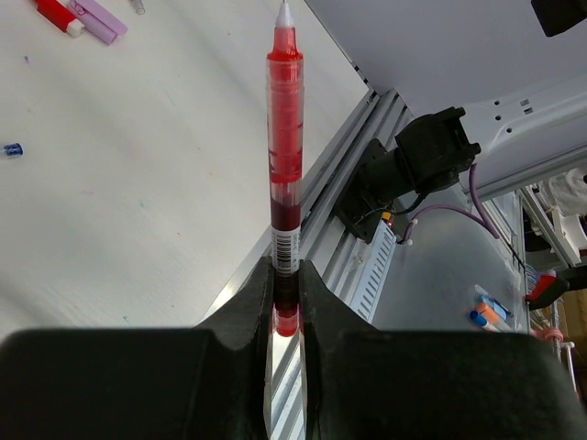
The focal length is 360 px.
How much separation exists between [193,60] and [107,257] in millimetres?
235

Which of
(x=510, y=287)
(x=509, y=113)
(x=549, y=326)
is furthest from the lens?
(x=549, y=326)

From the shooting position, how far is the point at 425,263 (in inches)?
22.19

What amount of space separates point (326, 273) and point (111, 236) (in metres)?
0.227

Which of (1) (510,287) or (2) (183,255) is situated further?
(1) (510,287)

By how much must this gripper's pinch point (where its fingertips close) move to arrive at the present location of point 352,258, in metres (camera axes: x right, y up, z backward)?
(0.073, -0.023, -0.293)

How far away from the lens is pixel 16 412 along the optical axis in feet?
0.097

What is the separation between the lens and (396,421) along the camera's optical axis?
0.029 metres

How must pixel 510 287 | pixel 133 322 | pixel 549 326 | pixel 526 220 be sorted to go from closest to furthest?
1. pixel 133 322
2. pixel 510 287
3. pixel 526 220
4. pixel 549 326

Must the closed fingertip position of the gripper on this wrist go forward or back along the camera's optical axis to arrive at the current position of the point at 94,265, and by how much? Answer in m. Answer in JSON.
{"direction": "forward", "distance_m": 0.099}

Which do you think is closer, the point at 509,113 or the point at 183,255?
the point at 183,255

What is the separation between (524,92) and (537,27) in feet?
0.980

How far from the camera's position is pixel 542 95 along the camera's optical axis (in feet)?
1.242

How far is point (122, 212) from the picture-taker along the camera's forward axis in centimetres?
27.4

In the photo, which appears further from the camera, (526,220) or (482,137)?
(526,220)

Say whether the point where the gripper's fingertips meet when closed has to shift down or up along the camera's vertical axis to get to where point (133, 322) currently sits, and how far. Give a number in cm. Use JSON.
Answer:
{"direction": "down", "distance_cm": 5.1}

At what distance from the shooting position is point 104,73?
30.3 cm

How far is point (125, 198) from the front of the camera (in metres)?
0.279

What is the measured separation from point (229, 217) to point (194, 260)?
0.193 feet

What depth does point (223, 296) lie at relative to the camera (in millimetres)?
308

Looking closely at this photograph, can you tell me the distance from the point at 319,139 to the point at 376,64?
0.332 meters

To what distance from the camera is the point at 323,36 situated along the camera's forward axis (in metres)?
0.602

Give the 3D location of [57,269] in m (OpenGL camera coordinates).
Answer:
(-0.155, -0.030, -0.232)

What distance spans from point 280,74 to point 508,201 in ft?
3.708

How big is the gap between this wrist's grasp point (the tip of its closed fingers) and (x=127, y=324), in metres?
0.161

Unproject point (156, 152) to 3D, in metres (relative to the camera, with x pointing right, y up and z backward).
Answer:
(-0.121, 0.062, -0.311)

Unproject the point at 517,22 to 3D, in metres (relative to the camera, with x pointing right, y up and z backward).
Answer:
(0.368, 0.333, -0.585)
